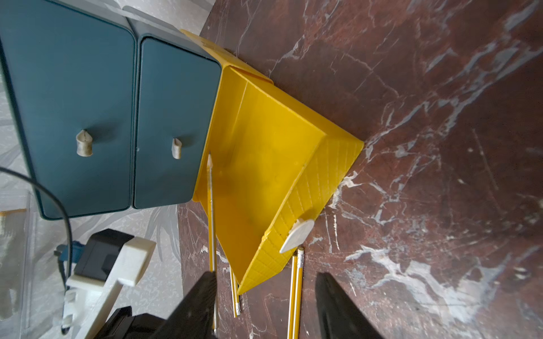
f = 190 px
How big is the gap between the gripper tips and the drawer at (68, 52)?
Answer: I'd put it at 20.2 cm.
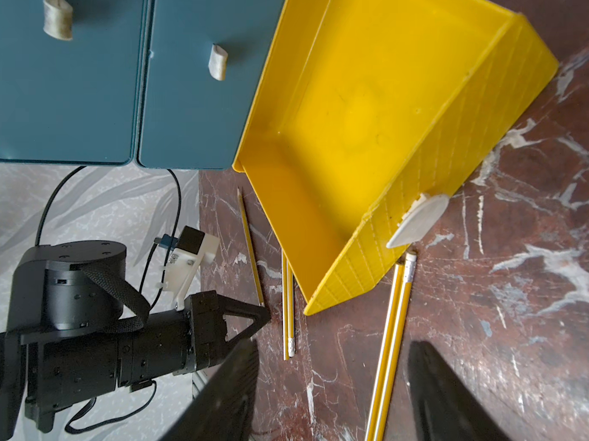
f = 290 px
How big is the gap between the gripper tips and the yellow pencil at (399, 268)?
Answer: I'd put it at 12.3 cm.
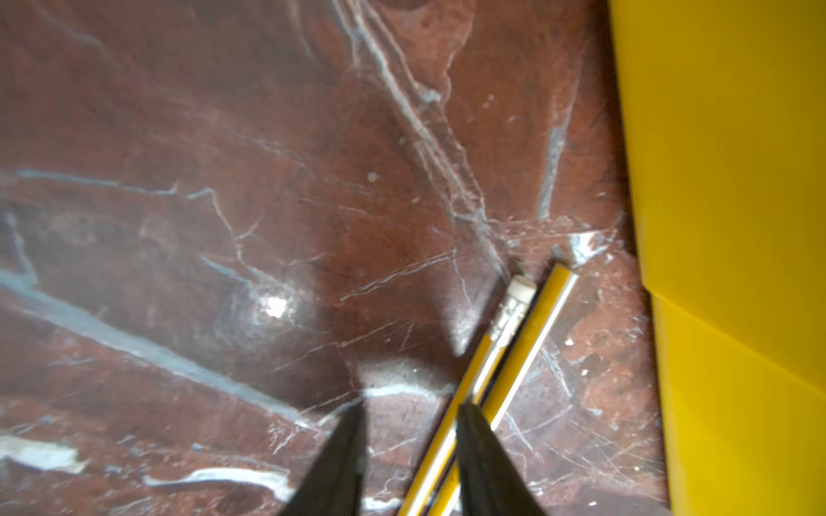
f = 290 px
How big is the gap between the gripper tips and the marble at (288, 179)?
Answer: I'd put it at 7.8 cm.
